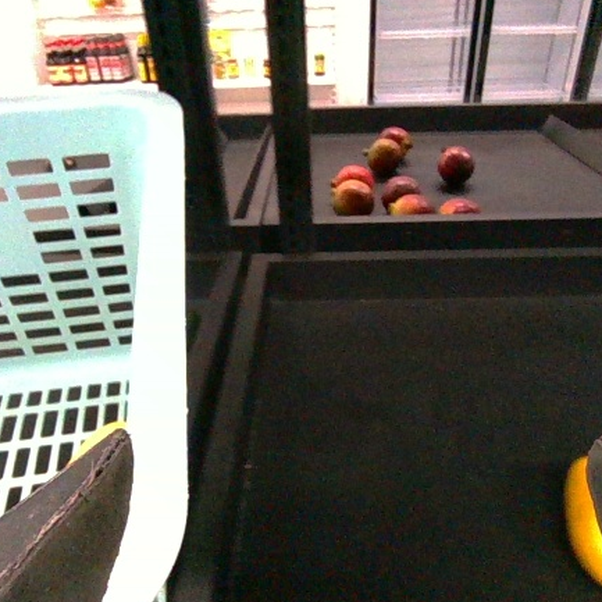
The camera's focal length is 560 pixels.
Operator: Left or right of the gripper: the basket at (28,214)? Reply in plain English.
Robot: Confirmed: left.
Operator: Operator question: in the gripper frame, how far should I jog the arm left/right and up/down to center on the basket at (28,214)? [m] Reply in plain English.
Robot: You'd move 0.185 m to the left and 0.039 m down.
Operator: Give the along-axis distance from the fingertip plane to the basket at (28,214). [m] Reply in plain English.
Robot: Approx. 0.250 m.
